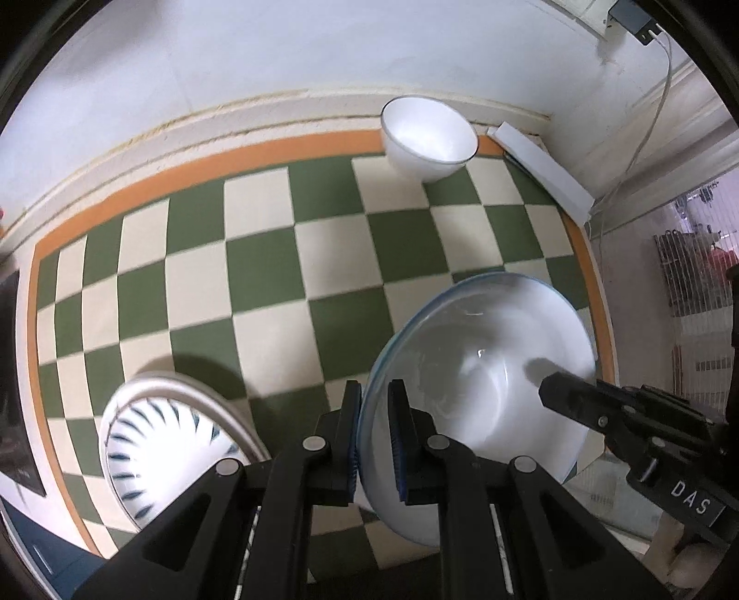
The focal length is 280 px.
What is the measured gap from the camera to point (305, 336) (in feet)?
0.86

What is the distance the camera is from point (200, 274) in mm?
252

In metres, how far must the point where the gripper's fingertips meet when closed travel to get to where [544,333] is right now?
0.10

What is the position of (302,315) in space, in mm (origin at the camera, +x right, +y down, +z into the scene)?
(-69, 1, 267)

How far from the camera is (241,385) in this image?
0.24 m

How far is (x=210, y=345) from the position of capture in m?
0.24

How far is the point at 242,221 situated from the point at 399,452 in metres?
0.28

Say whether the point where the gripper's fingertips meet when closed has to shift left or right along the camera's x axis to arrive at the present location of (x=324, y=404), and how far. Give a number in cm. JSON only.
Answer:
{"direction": "left", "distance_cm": 4.7}

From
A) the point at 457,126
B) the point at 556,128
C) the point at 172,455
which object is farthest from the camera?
the point at 556,128

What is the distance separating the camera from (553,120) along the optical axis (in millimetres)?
369

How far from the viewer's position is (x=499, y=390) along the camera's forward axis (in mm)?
163

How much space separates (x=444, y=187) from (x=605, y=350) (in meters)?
0.35

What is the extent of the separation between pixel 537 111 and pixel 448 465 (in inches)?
22.54

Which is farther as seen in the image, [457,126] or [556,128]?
[556,128]

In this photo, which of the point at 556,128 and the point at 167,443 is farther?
the point at 556,128

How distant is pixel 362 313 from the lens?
0.911 feet

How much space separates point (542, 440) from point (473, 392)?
0.06 metres

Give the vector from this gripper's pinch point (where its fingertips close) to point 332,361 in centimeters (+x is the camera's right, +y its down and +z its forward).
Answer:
(-4.0, 0.9, 13.4)

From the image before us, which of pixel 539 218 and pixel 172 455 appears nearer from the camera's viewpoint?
pixel 172 455

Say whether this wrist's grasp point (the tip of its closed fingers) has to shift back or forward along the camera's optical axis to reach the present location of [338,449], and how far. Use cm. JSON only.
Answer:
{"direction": "back", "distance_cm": 5.1}

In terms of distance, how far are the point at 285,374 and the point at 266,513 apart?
21.3 cm

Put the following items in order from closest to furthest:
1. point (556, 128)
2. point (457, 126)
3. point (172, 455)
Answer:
point (172, 455) → point (457, 126) → point (556, 128)

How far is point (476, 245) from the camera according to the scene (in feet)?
1.04

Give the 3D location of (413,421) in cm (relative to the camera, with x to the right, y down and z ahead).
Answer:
(1.3, 3.6, 9.0)

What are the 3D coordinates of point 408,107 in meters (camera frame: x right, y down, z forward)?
(0.044, -0.272, 0.299)

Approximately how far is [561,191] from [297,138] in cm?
40.8

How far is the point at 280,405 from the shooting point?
0.811 ft
